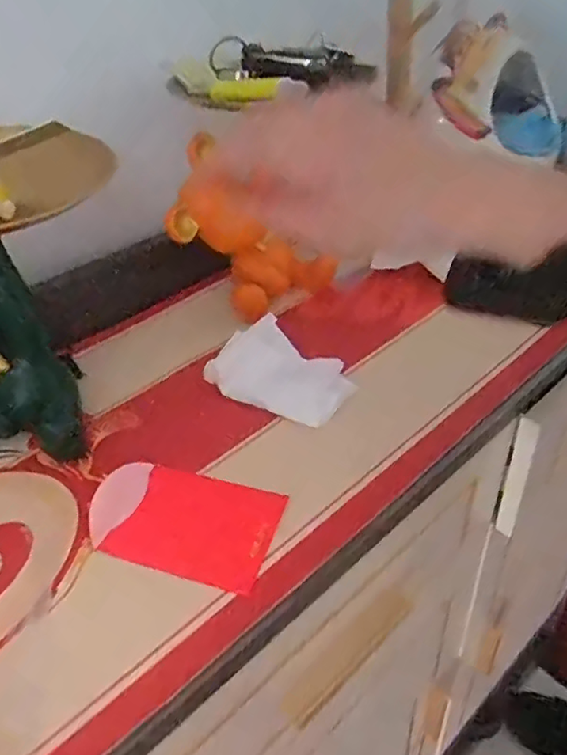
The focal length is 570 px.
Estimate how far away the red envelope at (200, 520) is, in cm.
34.4
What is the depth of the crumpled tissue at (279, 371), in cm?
42.1
